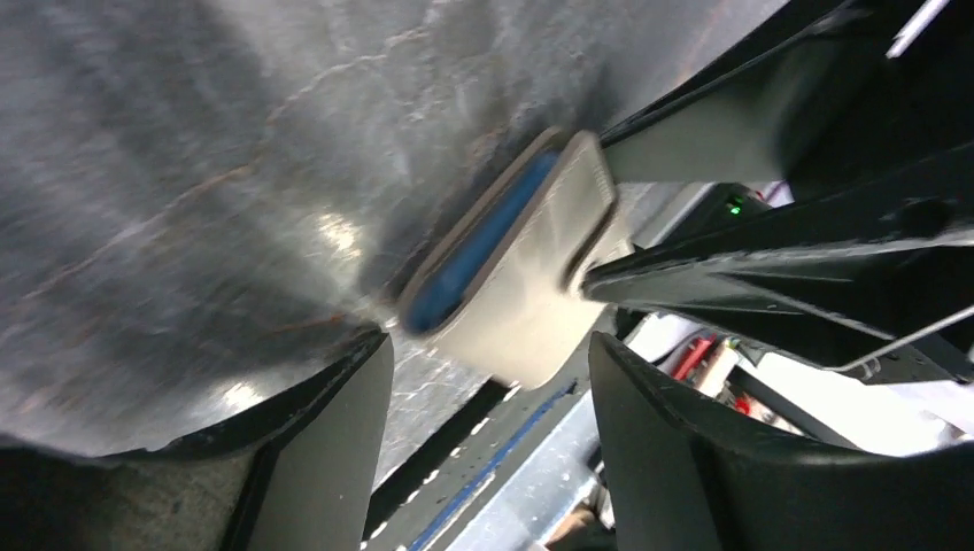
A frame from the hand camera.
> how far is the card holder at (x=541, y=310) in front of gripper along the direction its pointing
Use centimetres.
2.1 cm
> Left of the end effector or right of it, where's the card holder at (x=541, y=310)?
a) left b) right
b
